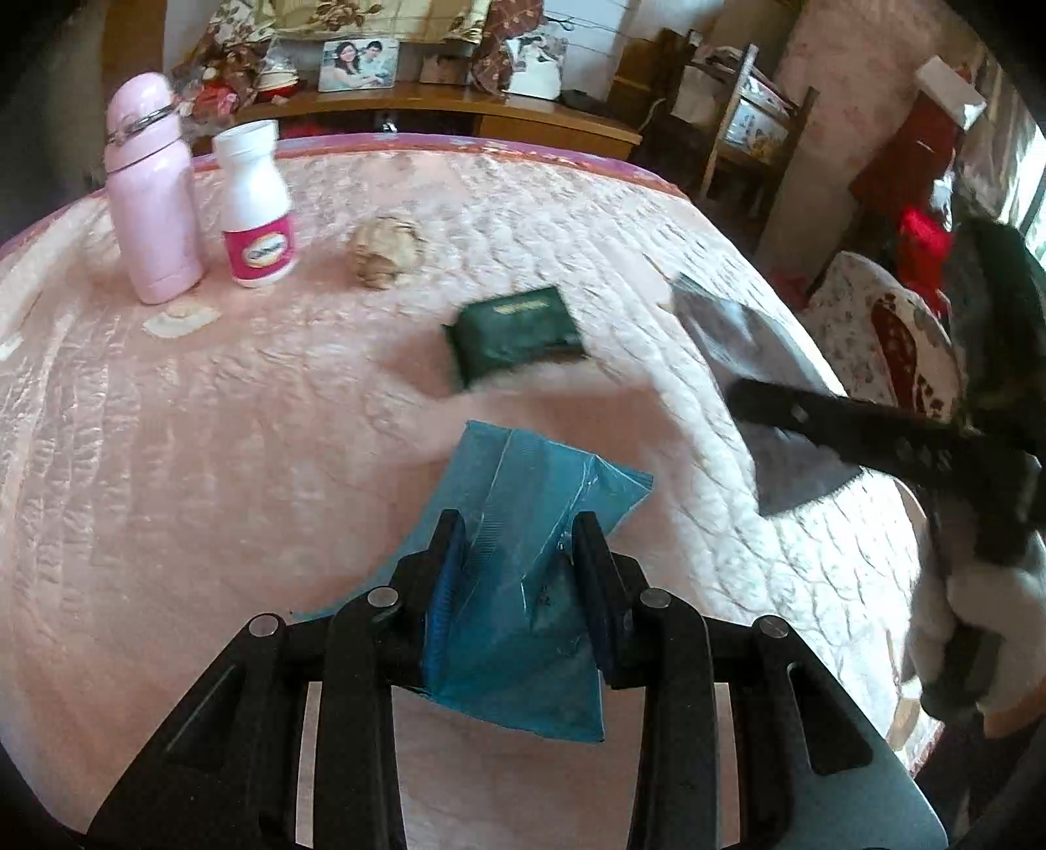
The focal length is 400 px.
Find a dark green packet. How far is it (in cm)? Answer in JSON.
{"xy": [517, 331], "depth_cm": 20.1}
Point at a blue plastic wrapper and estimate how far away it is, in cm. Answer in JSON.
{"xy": [523, 589], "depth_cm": 10.0}
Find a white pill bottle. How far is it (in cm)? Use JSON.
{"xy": [255, 203], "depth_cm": 17.4}
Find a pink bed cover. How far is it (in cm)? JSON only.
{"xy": [196, 458], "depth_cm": 14.5}
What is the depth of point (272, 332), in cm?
19.6
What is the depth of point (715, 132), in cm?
91.1
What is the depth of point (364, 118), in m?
0.921
